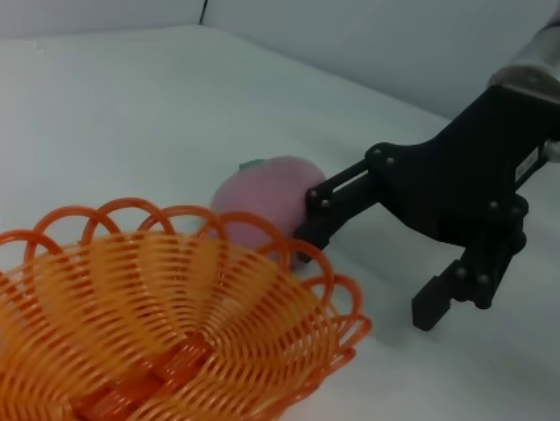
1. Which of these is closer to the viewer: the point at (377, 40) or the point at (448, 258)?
point at (448, 258)
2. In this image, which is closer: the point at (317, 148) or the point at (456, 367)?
point at (456, 367)
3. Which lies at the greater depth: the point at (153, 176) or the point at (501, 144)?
point at (153, 176)
